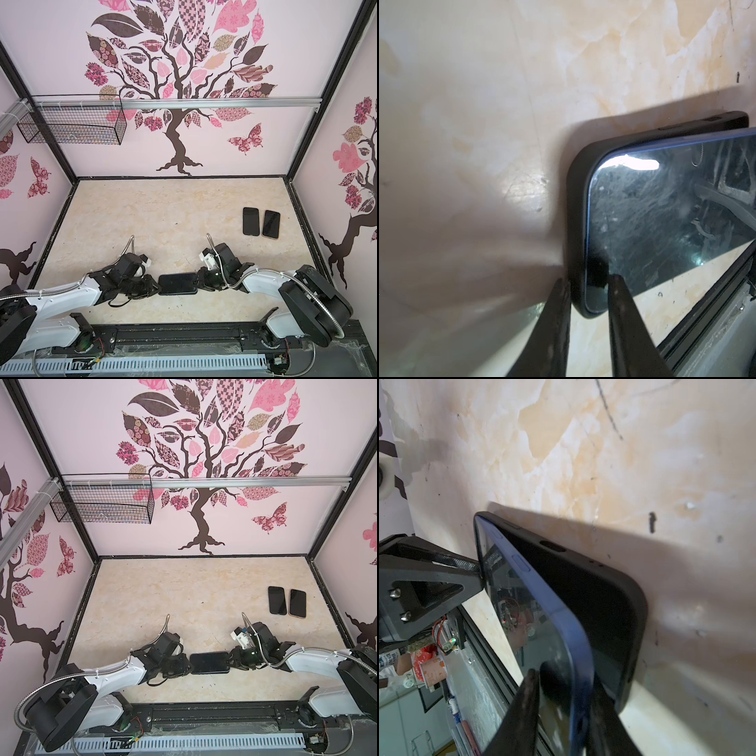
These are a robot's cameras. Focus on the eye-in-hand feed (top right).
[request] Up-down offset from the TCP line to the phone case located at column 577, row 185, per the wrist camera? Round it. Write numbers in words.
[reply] Two inches up.
